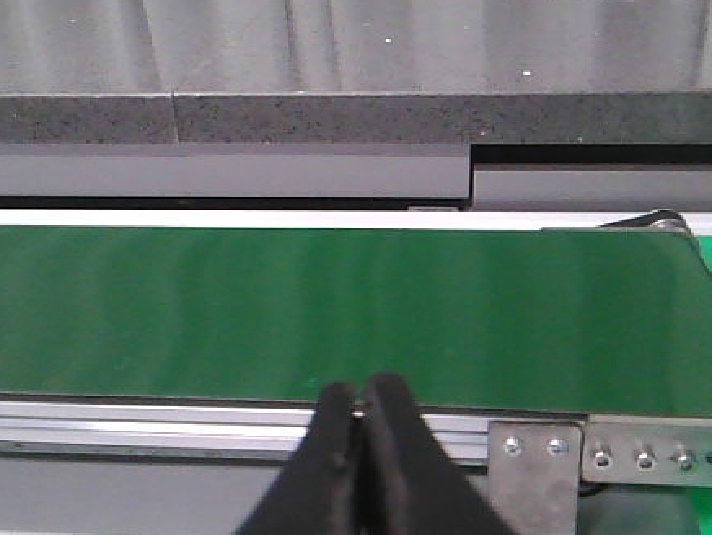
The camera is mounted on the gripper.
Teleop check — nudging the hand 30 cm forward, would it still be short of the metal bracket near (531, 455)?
no
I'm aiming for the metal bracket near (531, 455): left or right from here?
Right, as far as I can tell.
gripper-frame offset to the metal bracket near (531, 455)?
You'd move 6.2 cm to the right, 11.0 cm down and 14.3 cm forward.
